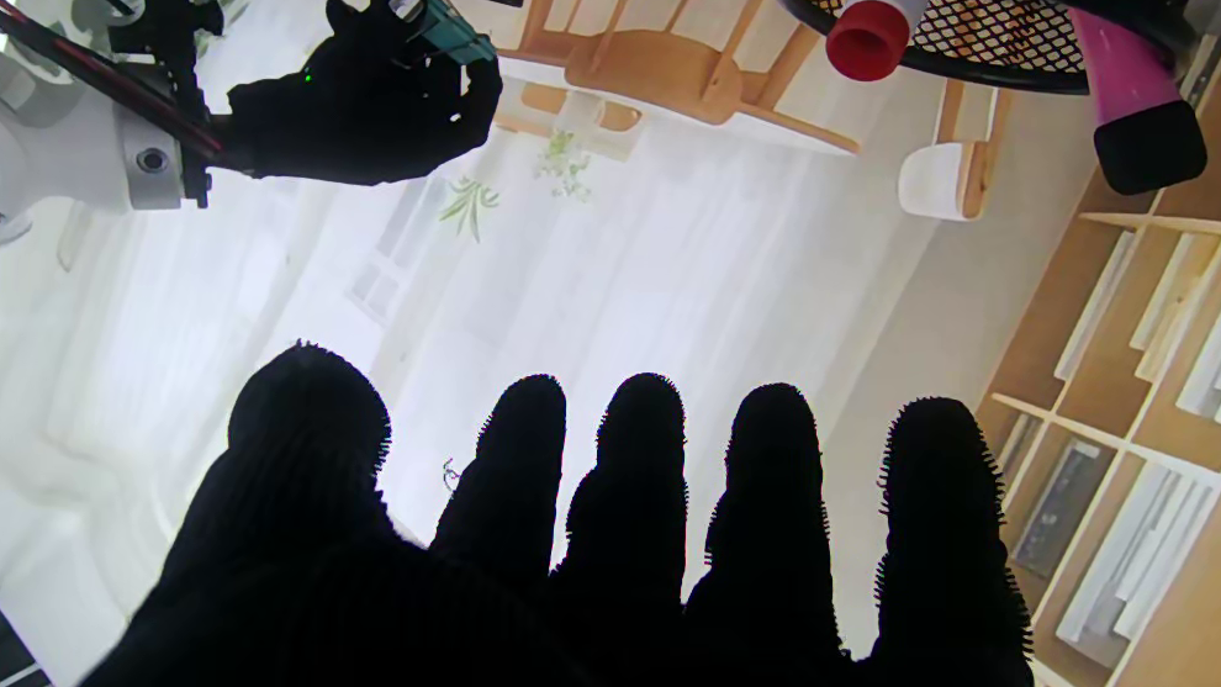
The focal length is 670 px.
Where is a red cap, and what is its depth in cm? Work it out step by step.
Position in the image: (868, 38)
Edges: (835, 24), (902, 57)
Size in pixels = √((902 − 835)² + (57 − 24)²) = 75 px
True size ≈ 1.4 cm
Distance = focal length × true size / size in pixels = 670 × 1.4 / 75 = 12.5 cm
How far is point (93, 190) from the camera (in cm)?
31.8
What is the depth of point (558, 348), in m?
0.53
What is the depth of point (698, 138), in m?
0.50
